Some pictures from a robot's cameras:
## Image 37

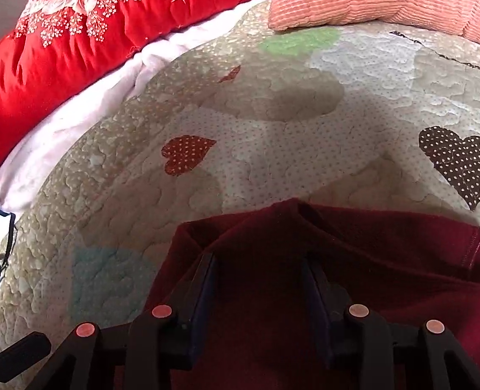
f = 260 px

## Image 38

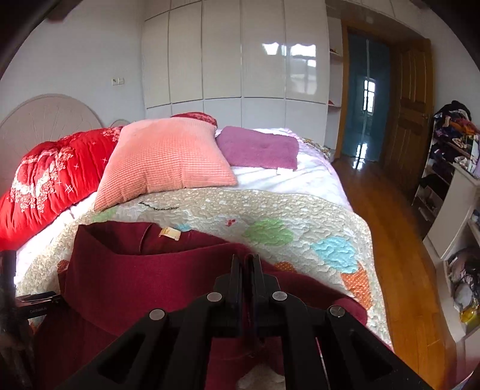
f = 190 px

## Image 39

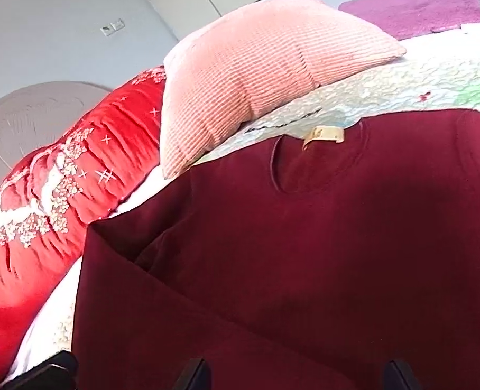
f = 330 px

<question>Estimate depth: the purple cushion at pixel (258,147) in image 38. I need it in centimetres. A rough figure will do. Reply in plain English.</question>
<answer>The purple cushion at pixel (258,147) in image 38 sits 69 cm from the camera.</answer>
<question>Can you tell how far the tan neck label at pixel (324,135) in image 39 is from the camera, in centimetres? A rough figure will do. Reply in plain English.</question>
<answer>The depth of the tan neck label at pixel (324,135) in image 39 is 33 cm.</answer>
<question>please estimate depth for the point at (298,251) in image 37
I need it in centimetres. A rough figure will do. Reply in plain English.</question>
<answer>The image puts the point at (298,251) in image 37 at a depth of 11 cm.</answer>
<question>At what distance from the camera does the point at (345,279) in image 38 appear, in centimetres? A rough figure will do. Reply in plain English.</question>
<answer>The z-distance from the camera to the point at (345,279) in image 38 is 25 cm.</answer>
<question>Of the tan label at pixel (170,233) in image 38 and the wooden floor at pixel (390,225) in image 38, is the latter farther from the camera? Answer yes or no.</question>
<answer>Yes.</answer>
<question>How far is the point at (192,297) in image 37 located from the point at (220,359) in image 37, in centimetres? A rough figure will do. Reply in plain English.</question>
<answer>Going straight from the point at (192,297) in image 37 to the point at (220,359) in image 37 covers 4 cm.</answer>
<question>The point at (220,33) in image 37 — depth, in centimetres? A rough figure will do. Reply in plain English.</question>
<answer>The z-distance from the camera to the point at (220,33) in image 37 is 34 cm.</answer>
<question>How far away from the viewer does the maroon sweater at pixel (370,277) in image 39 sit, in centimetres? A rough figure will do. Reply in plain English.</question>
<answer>The z-distance from the camera to the maroon sweater at pixel (370,277) in image 39 is 17 cm.</answer>
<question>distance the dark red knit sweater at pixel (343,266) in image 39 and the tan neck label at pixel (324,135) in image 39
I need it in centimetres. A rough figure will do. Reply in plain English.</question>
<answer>The dark red knit sweater at pixel (343,266) in image 39 and the tan neck label at pixel (324,135) in image 39 are 17 cm apart.</answer>
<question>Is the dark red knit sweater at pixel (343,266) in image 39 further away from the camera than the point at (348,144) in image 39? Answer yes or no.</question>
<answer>No.</answer>
